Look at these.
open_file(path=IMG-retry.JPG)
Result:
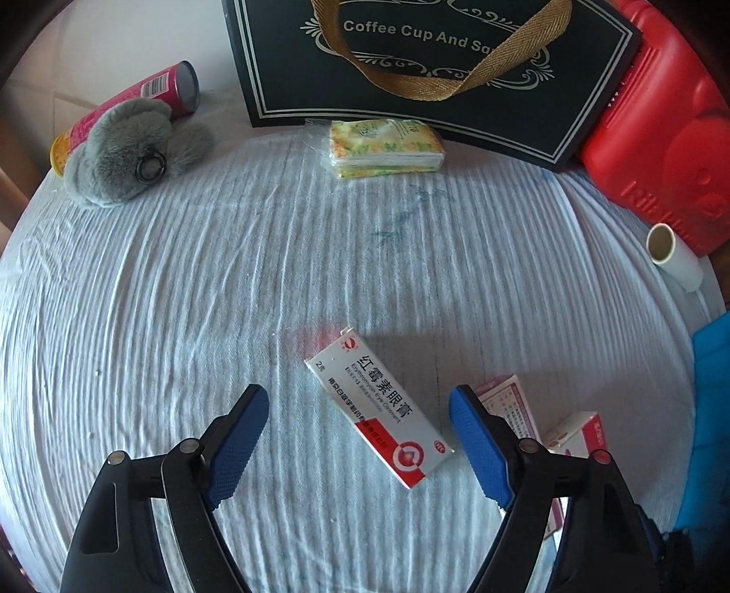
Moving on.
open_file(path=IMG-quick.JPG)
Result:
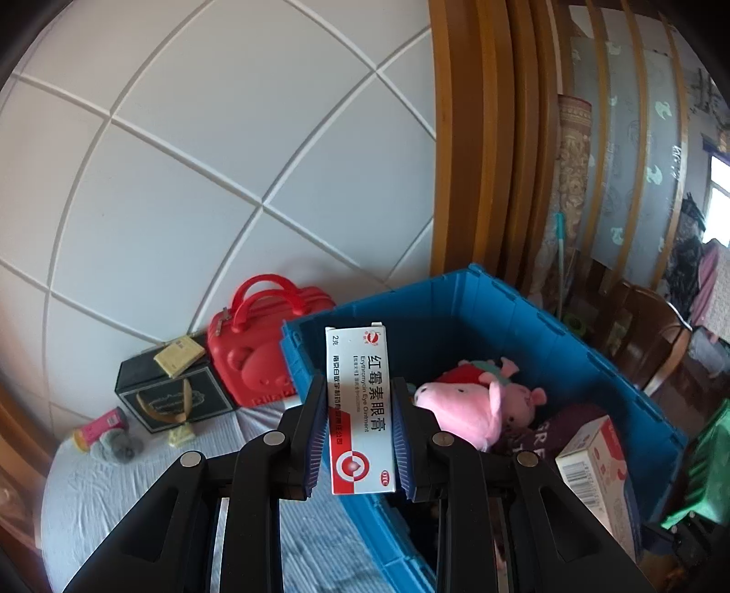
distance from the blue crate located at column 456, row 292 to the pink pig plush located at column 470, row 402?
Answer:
33.9 cm.
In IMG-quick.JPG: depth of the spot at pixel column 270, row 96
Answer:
44.2 cm.
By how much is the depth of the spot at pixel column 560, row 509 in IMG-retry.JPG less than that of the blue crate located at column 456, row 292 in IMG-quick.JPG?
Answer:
49.9 cm.
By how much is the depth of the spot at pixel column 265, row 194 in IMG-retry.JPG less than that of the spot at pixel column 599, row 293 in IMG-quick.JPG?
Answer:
106.8 cm.
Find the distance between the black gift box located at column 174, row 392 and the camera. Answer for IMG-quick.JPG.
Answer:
53.8 cm.
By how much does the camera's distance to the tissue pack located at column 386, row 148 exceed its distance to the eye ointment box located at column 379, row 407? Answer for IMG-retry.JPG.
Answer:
4.4 cm.
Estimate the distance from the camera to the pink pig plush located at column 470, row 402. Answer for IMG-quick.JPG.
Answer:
29.3 cm.
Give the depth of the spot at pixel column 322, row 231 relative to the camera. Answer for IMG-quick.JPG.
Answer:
67.3 cm.
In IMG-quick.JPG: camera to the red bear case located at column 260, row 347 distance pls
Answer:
55.2 cm.
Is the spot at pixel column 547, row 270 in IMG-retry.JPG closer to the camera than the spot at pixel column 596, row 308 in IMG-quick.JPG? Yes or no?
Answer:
Yes.
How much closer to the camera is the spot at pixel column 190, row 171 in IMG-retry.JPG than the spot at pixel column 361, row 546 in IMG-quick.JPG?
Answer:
21.1 cm.
